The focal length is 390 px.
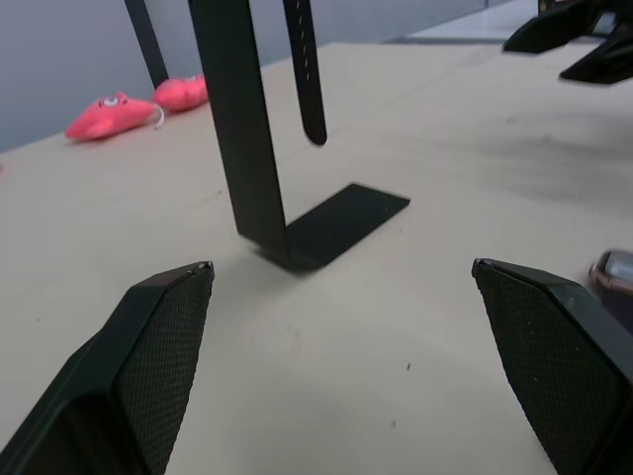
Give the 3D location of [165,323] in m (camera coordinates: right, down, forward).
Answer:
(-0.028, 0.016, 0.071)

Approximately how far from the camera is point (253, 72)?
17.0cm

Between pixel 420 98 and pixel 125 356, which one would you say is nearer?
pixel 125 356

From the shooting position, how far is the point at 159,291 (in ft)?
0.241

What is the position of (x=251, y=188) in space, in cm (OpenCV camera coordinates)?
(-3.4, -2.7, 21.1)

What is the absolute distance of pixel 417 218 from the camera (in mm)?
270

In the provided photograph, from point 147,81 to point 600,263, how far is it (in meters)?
0.798

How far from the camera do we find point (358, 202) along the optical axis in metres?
0.295

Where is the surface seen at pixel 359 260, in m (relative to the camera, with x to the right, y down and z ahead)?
(0.027, 0.014, 0.238)

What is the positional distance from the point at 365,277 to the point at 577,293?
15.6 cm

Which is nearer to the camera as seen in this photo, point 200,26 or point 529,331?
point 529,331

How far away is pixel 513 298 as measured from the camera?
8.3 cm

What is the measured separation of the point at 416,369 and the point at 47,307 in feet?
0.732

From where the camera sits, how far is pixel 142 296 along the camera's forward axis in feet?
0.239

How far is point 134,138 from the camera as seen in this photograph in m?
0.512

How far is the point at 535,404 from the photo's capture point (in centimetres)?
7.6

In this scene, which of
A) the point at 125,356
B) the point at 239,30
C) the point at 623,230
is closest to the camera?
the point at 125,356

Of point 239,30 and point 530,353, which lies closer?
point 530,353

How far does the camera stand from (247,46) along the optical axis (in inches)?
6.52

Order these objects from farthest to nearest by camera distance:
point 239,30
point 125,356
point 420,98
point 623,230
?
point 420,98 → point 623,230 → point 239,30 → point 125,356

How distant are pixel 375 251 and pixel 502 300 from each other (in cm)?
15.6

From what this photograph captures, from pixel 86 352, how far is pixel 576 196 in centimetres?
30.1
